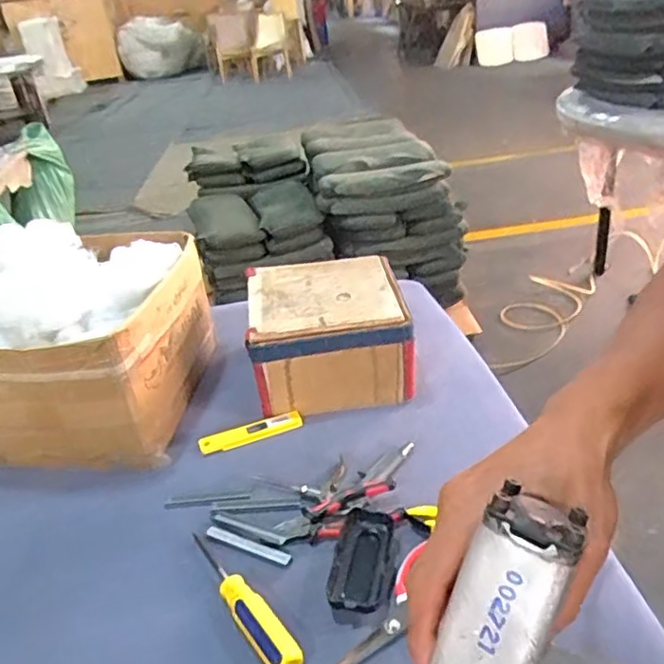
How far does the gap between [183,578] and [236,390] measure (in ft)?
1.11

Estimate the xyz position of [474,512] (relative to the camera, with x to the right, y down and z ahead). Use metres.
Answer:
(0.071, 0.090, 0.307)

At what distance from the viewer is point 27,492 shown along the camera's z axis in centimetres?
77.1

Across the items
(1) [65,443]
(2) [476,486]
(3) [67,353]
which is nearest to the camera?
(2) [476,486]

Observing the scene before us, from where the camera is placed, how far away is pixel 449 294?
230.7cm

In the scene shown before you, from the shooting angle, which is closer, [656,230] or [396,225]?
[396,225]

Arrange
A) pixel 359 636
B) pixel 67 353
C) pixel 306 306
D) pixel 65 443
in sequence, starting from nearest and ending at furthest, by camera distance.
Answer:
pixel 359 636 < pixel 67 353 < pixel 65 443 < pixel 306 306

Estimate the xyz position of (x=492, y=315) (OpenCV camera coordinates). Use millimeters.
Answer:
(681, -70, 2618)

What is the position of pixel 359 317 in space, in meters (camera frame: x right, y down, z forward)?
(0.036, -0.019, 0.799)

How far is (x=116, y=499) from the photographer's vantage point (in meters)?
0.75

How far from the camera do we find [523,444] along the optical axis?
13.22 inches

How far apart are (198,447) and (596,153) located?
192.3cm

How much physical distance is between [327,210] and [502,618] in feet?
6.28

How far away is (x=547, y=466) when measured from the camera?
312 mm

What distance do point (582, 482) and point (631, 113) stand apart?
6.274 feet

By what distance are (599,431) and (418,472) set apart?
1.362 feet

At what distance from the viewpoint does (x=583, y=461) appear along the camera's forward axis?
0.31 meters

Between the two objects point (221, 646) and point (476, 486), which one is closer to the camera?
point (476, 486)

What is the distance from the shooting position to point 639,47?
189.0 centimetres

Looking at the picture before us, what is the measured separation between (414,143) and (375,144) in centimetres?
20.1

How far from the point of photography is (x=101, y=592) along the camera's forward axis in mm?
638

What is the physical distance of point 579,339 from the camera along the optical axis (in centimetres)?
229.6

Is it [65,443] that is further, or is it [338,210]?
[338,210]
